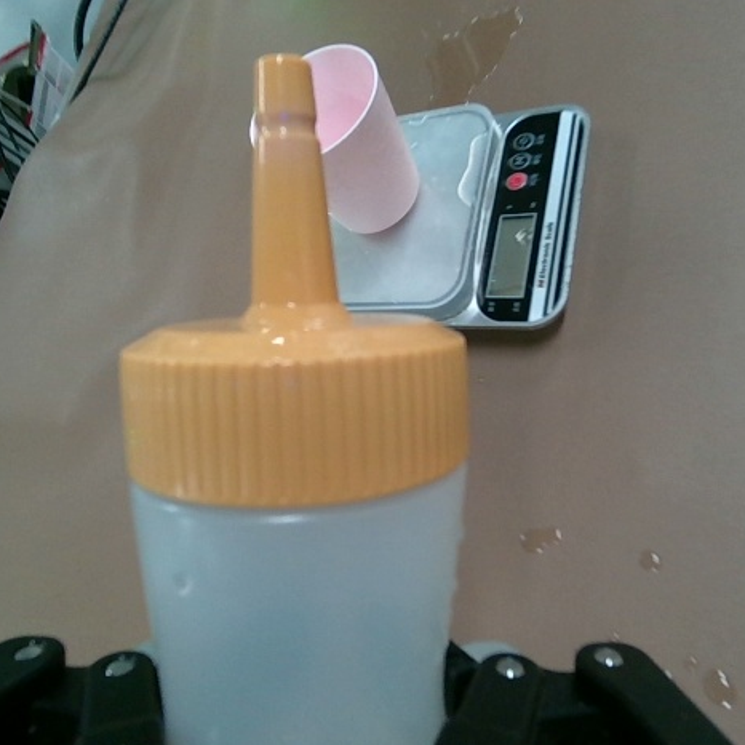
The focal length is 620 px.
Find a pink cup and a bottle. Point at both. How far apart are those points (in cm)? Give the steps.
Pink cup: at (370, 167), depth ≈ 32.6 cm
Bottle: at (299, 429), depth ≈ 7.8 cm
Offset in the image plane ≈ 12.1 cm
Depth offset = 32.6 - 7.8 = 24.8 cm
Total distance = √(offset in the image plane² + depth offset²) = √(12.1² + 24.8²) = 27.6 cm
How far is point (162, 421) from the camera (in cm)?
8.1
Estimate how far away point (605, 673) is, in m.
0.099
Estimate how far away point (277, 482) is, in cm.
7.8
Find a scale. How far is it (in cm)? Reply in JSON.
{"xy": [480, 254], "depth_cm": 36.3}
